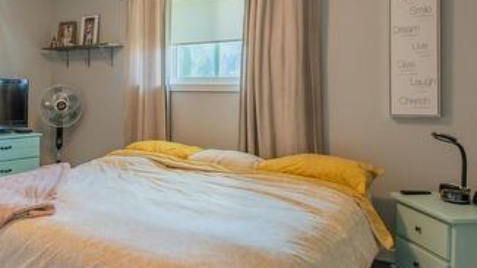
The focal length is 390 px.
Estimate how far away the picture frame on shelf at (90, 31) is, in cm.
449.2
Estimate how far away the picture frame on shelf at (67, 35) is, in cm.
468.0
